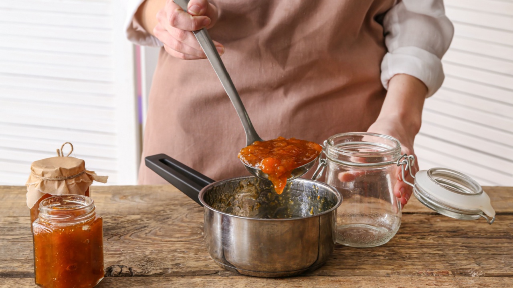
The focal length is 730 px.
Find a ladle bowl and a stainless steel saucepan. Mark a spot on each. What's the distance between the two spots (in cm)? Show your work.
Ladle bowl: pixel (292, 175), depth ~ 90.9 cm
Stainless steel saucepan: pixel (259, 220), depth ~ 77.9 cm
Gap across the image ~ 5.9 cm
Depth gap = 90.9 - 77.9 = 13.0 cm
Straight-line distance = sqrt(gap across the image**2 + depth gap**2) = sqrt(5.9**2 + 13.0**2) = 14.3 cm
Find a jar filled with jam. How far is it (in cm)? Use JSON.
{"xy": [68, 243], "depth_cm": 77.8}
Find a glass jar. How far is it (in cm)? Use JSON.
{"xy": [364, 187], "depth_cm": 90.2}
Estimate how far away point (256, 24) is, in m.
1.087
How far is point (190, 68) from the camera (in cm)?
112.6
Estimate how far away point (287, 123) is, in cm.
110.2
